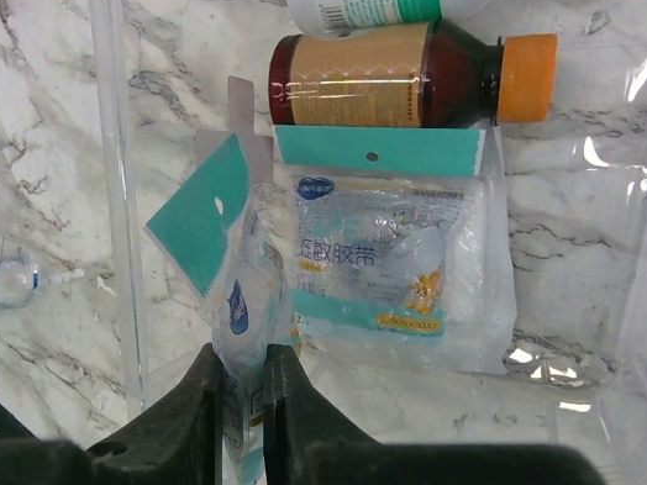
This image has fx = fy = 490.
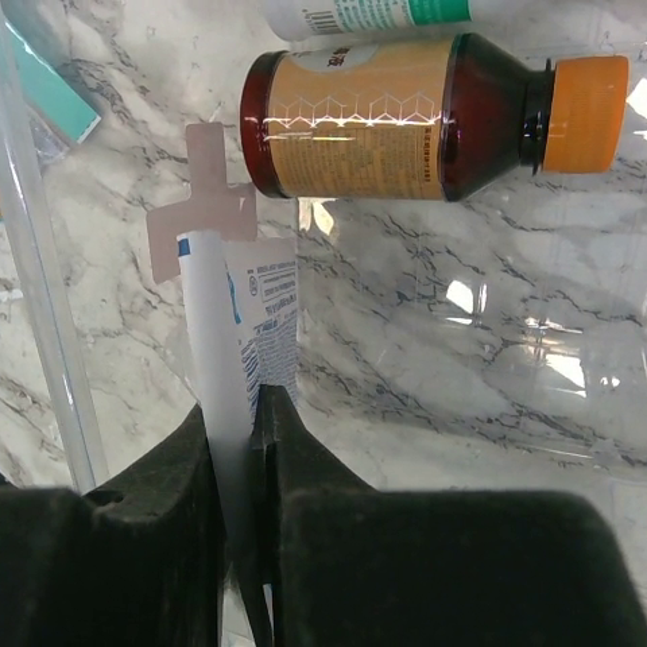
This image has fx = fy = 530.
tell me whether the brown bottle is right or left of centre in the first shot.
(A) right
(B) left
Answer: (A) right
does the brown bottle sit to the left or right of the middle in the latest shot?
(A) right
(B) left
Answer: (A) right
